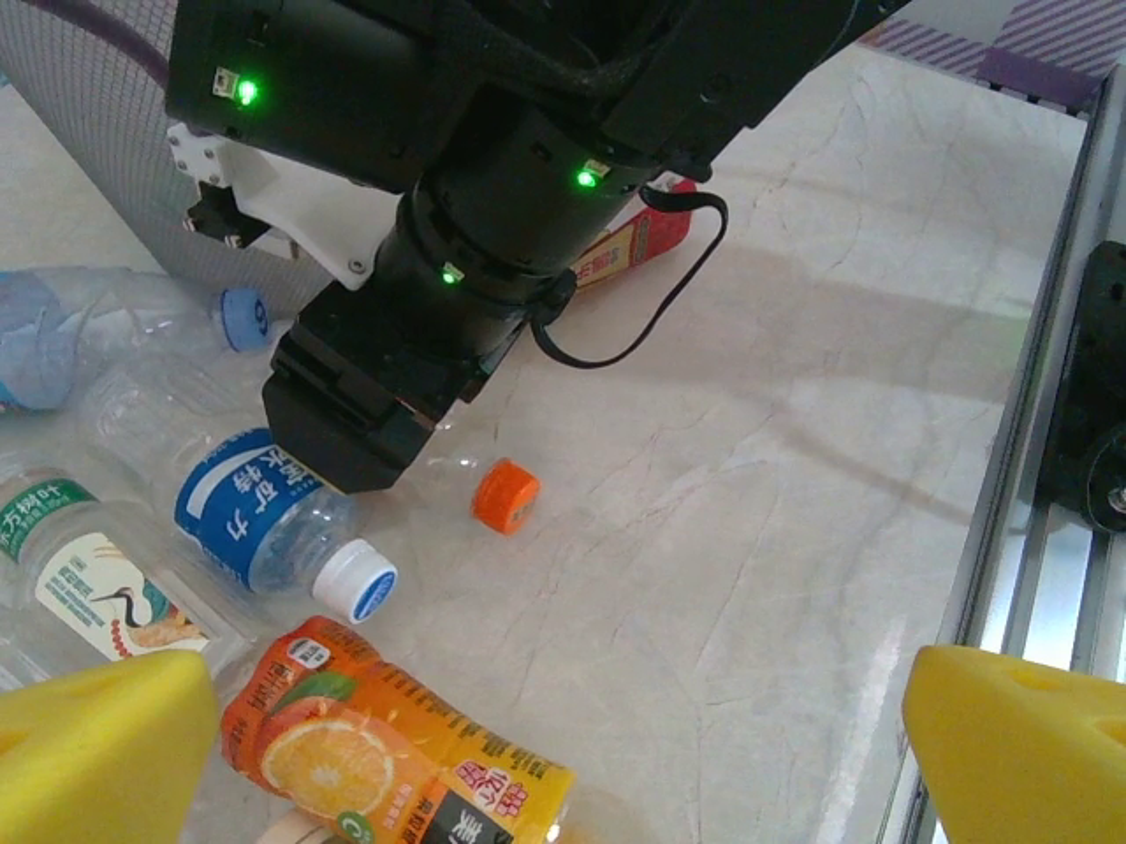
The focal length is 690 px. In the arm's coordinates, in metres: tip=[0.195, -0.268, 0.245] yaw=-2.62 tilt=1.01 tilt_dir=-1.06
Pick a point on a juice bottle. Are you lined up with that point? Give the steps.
Juice bottle: pixel (389, 758)
Going straight down, the gripper lands at: (547, 783)
Gap right in the image ≈ -0.055 m
Gap up in the image ≈ 0.009 m
Image right, in the arm's axes = (cos(yaw), sin(yaw)) = (cos(-2.62), sin(-2.62)) = (-0.867, -0.498)
Image up, in the arm's axes = (-sin(yaw), cos(yaw)) = (0.498, -0.867)
Move = gap right · image right + gap up · image up = -0.055 · (-0.867, -0.498) + 0.009 · (0.498, -0.867) = (0.052, 0.020) m
Target = tip + move = (0.195, -0.268) + (0.052, 0.020) = (0.247, -0.248) m
Distance to move = √(0.052² + 0.020²) = 0.056 m
Lined up (within 0.02 m)? 0.056 ≥ 0.02, so no
